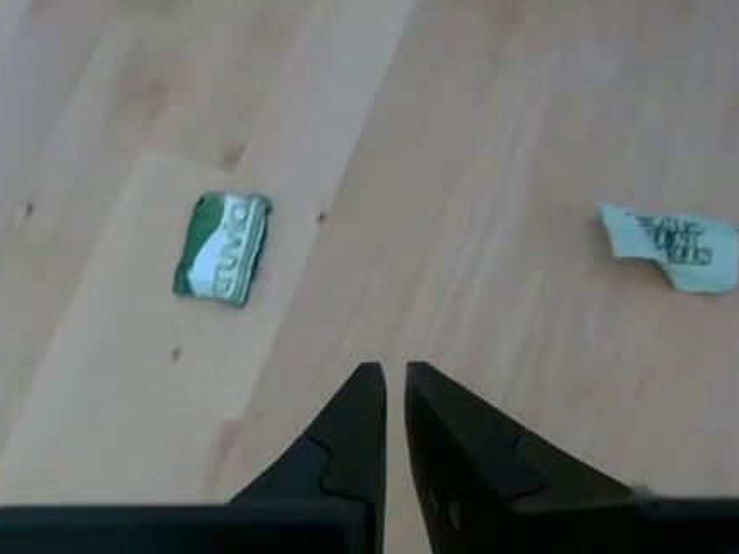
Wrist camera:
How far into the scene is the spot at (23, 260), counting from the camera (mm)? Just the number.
236
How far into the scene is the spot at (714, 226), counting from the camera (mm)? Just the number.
217
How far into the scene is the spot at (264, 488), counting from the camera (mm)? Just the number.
60
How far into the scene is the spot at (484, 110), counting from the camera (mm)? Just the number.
237
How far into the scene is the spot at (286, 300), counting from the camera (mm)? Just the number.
225
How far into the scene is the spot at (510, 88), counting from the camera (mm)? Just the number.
239
